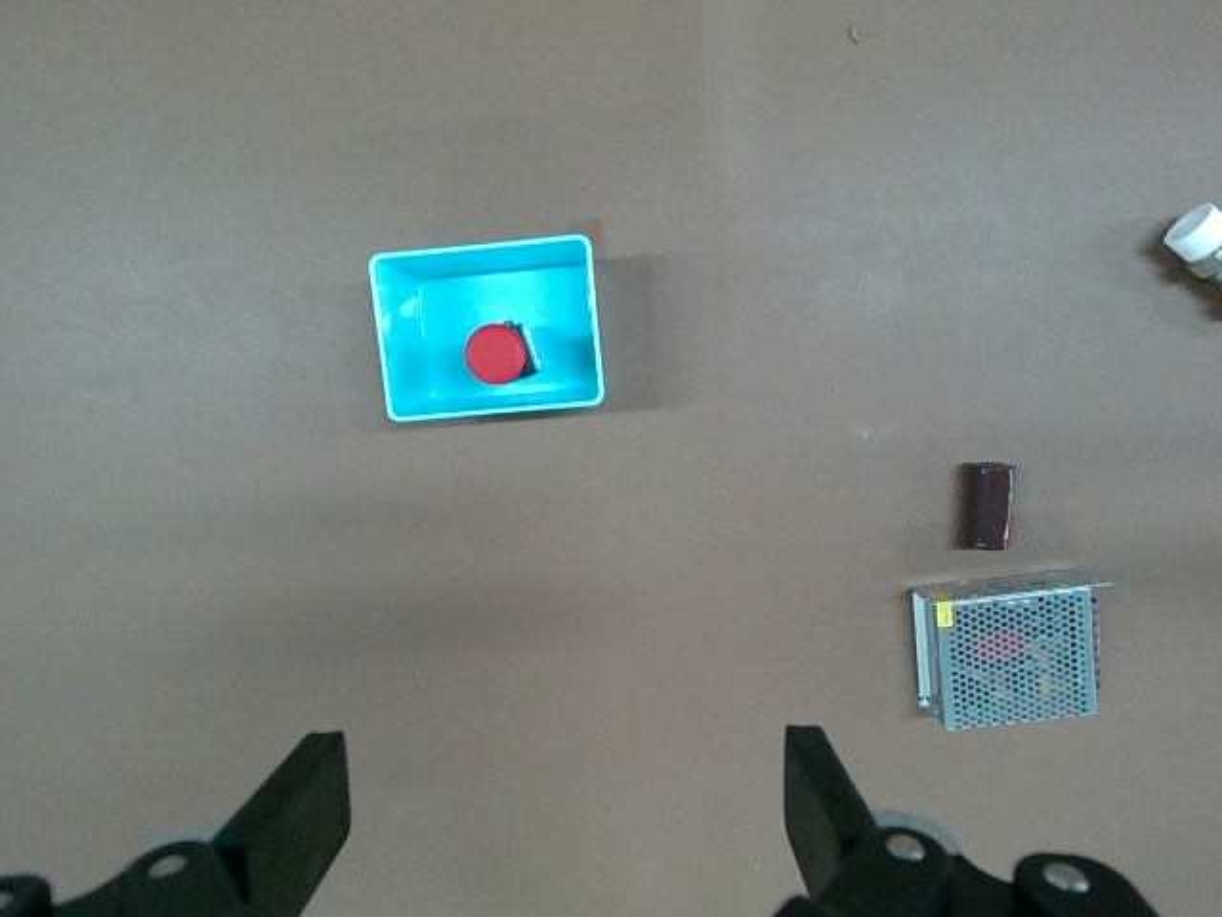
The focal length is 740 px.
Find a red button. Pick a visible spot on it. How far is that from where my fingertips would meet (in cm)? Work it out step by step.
Where the fingertips would meet: pixel (570, 746), depth ≈ 16.4 cm
Red button: pixel (493, 348), depth ≈ 47.3 cm
Ahead = object depth − fingertip depth = 47.3 − 16.4 = 30.9 cm
Right of the fingertips ≈ -6.8 cm
Down from the fingertips ≈ -13.8 cm
Distance = √(ahead² + right² + down²) = √(30.9² + (-6.8)² + (-13.8)²) = 34.5 cm
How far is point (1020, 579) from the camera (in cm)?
54.6
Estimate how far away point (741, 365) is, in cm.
54.3
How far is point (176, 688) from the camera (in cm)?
59.6
